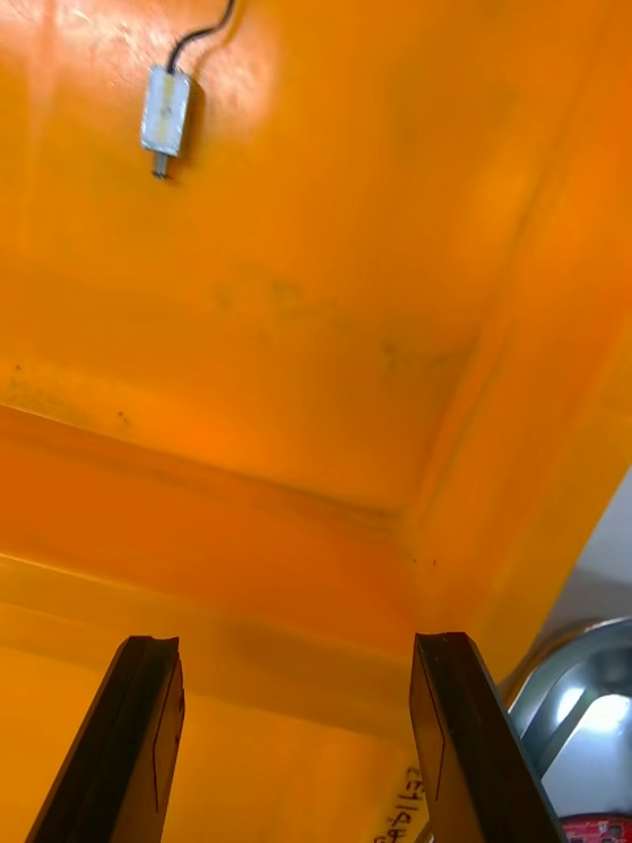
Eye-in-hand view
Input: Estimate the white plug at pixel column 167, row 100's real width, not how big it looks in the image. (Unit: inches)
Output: 0.5
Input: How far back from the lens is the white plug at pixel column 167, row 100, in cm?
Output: 14.0
